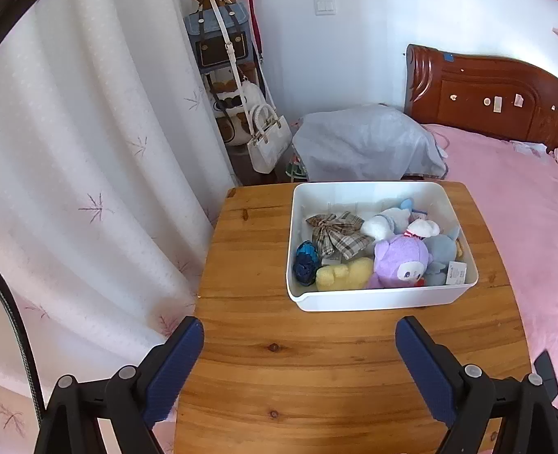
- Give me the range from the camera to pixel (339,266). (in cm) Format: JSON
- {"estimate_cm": 39.1}
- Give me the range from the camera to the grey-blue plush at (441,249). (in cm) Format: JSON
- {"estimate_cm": 32.9}
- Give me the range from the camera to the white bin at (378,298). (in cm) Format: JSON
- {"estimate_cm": 32.8}
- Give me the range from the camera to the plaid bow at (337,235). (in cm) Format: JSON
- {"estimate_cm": 42.7}
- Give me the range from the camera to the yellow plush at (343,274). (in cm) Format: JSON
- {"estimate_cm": 38.5}
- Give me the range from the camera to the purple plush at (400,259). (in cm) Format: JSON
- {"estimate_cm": 33.7}
